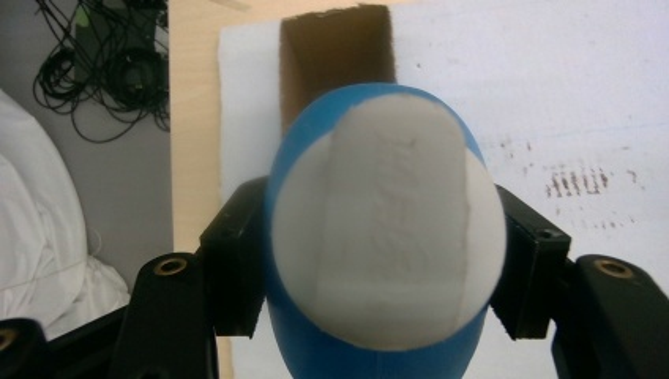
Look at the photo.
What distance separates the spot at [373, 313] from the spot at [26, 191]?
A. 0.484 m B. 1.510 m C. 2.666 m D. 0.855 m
B
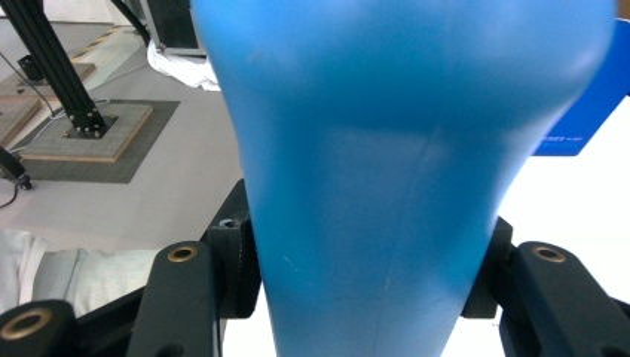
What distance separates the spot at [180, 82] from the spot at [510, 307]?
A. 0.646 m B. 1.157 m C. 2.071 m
C
